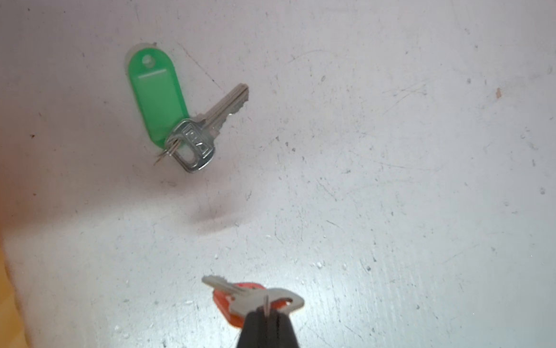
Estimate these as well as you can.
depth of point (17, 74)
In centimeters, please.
It's about 13.9 cm away.
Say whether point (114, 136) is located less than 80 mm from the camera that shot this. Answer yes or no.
no
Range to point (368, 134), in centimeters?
Close to 19.7 cm.
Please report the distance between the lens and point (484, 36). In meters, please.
It's roughly 0.218 m from the lens.
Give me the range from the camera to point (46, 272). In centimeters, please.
Maybe 15.0 cm.
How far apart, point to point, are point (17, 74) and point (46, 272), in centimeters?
That's roughly 8.8 cm.
